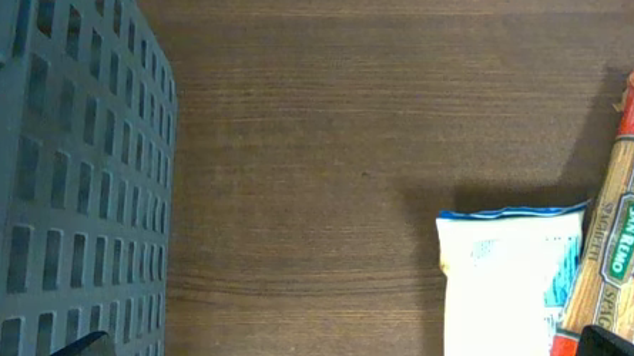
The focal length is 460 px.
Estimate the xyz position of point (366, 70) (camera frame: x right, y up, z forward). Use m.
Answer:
(0.049, 0.104, 0.450)

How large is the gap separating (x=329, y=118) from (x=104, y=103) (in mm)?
223

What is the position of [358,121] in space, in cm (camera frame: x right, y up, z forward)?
(4.0, 5.3, 44.0)

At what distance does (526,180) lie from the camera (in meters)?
0.417

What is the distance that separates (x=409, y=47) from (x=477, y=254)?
210 mm

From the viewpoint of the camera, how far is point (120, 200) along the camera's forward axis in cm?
29.1

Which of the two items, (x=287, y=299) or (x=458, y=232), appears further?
(x=287, y=299)

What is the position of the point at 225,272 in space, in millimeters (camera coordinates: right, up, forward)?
(-81, -85, 420)

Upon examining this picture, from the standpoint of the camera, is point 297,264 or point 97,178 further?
point 297,264

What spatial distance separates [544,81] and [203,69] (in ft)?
1.089

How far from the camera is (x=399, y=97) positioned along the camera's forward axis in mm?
442

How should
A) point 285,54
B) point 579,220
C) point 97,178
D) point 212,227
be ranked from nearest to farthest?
1. point 97,178
2. point 579,220
3. point 212,227
4. point 285,54

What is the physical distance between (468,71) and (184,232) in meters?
0.308

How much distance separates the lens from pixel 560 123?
0.425m

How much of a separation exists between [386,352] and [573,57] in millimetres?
333

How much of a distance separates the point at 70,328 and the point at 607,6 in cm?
52.3

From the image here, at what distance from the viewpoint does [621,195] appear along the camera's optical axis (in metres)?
0.371

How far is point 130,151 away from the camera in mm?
307

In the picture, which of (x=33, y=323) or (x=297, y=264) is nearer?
(x=33, y=323)

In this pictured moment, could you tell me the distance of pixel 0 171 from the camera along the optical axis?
0.161 meters

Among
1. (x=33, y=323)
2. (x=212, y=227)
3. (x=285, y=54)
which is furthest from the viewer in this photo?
(x=285, y=54)

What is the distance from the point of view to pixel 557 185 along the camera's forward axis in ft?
1.356

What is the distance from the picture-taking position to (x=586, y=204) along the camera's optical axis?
389mm
